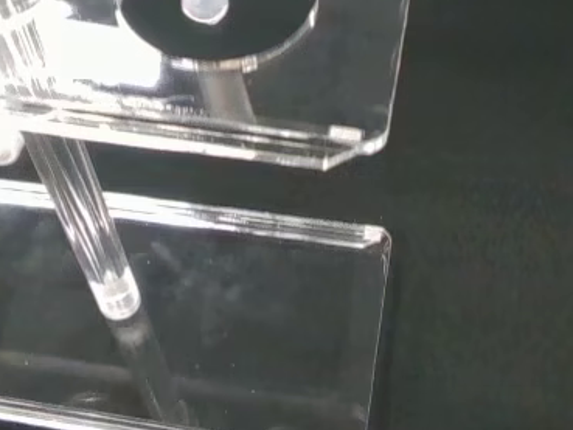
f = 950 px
pixel x=528, y=117 depth from viewpoint (centimeters) = 41.3
distance from camera to pixel x=93, y=84 (centimeters) = 20.1
Euclidean pixel x=93, y=84–pixel x=191, y=287 (centimeters) = 18.1
range pixel x=6, y=294 to pixel x=148, y=356 (centimeters) = 6.4
